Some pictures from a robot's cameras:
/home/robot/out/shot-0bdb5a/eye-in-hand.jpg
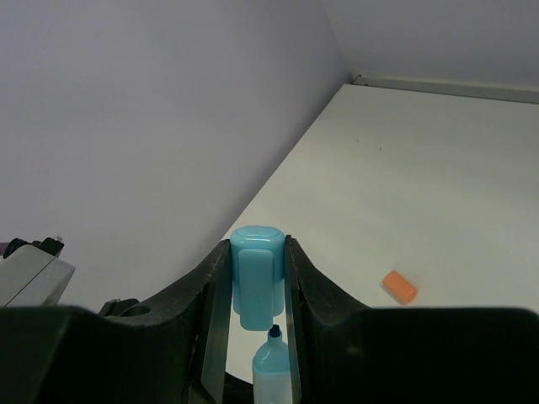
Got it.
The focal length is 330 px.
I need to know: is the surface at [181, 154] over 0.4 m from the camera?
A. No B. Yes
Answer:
B. Yes
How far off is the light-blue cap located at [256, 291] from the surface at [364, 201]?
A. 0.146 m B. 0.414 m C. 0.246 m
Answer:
B. 0.414 m
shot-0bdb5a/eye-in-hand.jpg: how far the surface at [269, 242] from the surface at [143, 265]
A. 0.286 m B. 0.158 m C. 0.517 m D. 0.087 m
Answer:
C. 0.517 m
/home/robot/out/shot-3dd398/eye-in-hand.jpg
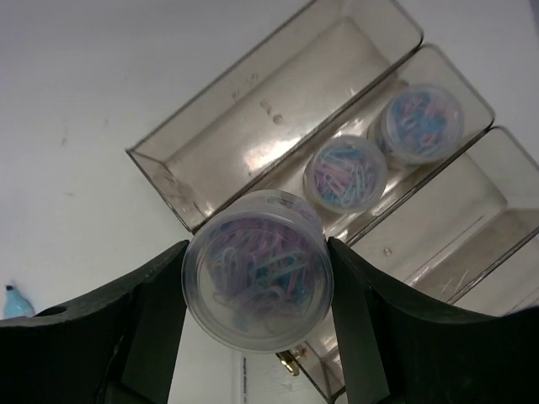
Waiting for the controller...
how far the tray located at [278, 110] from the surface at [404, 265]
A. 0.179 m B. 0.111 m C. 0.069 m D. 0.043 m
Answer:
A. 0.179 m
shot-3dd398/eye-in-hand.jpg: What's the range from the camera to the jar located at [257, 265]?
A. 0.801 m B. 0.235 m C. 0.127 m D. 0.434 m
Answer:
C. 0.127 m
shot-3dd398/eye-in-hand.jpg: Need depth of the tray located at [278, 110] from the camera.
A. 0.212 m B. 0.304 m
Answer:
B. 0.304 m
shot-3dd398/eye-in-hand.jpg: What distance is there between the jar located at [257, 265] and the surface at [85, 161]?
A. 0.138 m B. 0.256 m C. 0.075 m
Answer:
B. 0.256 m
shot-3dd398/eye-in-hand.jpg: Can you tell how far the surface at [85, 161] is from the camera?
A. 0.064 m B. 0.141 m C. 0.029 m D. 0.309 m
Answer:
D. 0.309 m
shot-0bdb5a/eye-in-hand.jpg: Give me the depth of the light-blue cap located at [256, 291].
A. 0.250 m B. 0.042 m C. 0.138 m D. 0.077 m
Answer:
C. 0.138 m
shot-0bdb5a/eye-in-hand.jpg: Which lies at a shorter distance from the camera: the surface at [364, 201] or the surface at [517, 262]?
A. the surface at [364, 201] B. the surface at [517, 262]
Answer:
B. the surface at [517, 262]
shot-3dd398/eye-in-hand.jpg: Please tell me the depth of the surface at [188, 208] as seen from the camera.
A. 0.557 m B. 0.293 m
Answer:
B. 0.293 m
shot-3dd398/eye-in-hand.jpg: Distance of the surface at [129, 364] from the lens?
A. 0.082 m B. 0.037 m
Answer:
A. 0.082 m
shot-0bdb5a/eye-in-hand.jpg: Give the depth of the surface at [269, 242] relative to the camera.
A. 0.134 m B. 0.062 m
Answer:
A. 0.134 m
